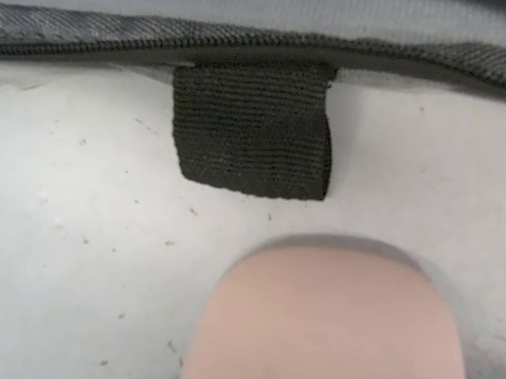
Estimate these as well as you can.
gripper opening for the black handle strap @ 252,134: 4 cm.
depth to the black handle strap @ 252,134: 11 cm.
